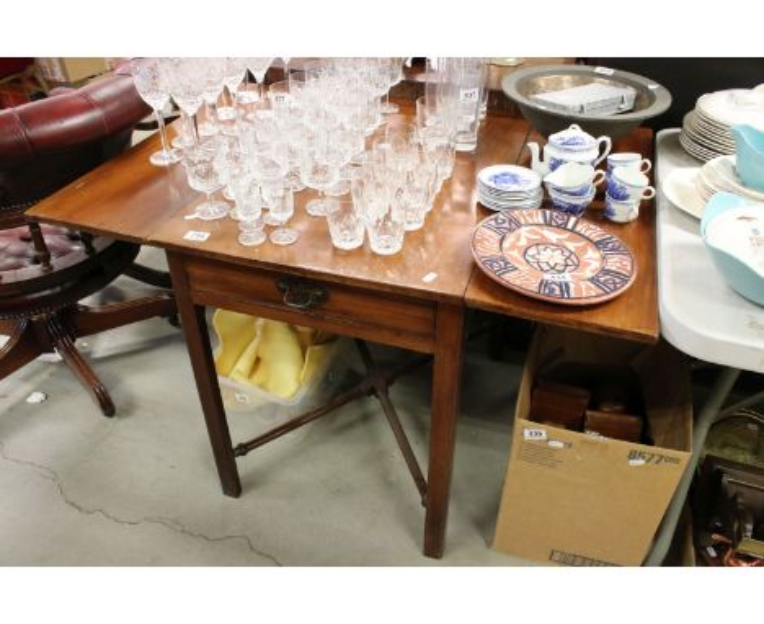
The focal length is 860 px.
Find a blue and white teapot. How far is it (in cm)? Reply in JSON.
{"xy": [568, 149], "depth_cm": 164.9}
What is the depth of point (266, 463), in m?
2.185
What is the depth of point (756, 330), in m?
1.365
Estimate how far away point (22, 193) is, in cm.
195.8
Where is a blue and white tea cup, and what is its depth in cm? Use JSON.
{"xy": [573, 178], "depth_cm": 163.1}
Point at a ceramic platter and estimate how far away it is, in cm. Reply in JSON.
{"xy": [554, 257], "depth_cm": 151.8}
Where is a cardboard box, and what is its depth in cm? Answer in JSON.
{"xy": [595, 469], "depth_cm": 167.6}
